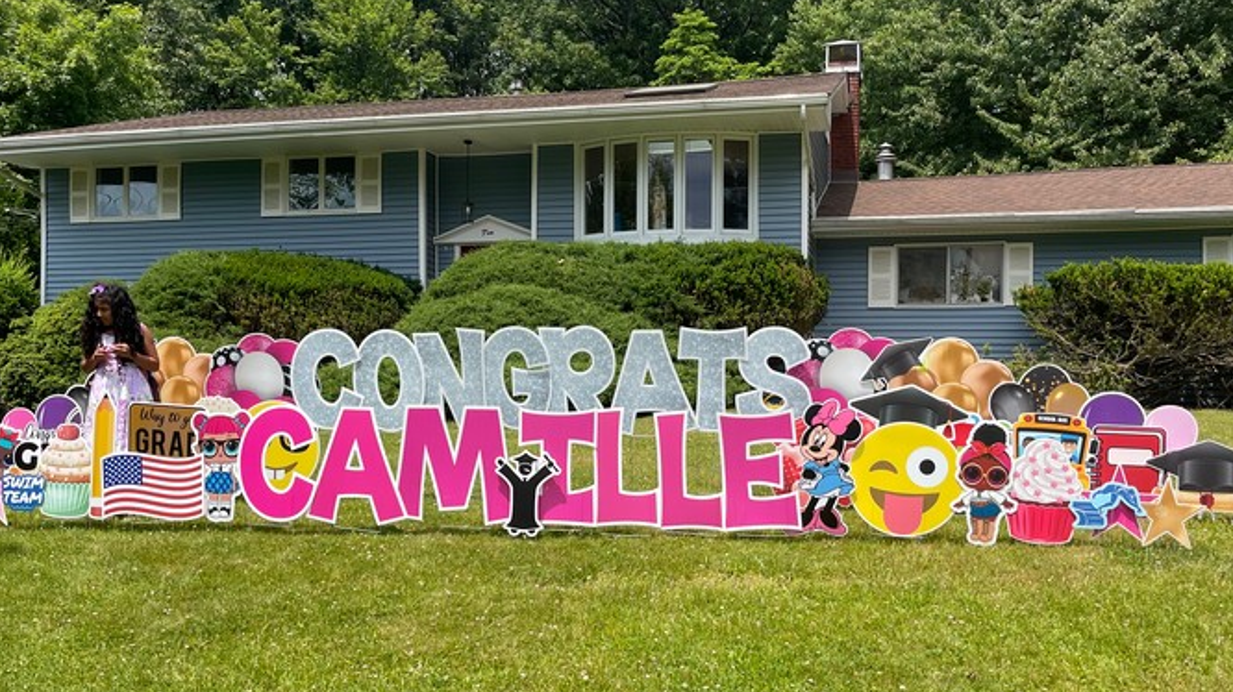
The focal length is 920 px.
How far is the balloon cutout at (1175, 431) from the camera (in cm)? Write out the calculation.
Edge pixels: (1144, 425), (1198, 425)
Actual span ≈ 31.4 cm
Apparent span = 1198 - 1144 = 54 px
Distance from the camera = focal length · actual span / apparent span = 920 · 31.4 / 54 = 535.0 cm
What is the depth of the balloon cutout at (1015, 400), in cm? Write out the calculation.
Edge pixels: (988, 403), (1036, 403)
Actual span ≈ 32.8 cm
Apparent span = 1036 - 988 = 48 px
Distance from the camera = focal length · actual span / apparent span = 920 · 32.8 / 48 = 628.7 cm
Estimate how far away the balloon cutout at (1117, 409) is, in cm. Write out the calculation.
Edge pixels: (1081, 413), (1144, 410)
Actual span ≈ 38.2 cm
Apparent span = √((1144 - 1081)² + (413 - 410)²) = 63 px
Distance from the camera = focal length · actual span / apparent span = 920 · 38.2 / 63 = 557.8 cm
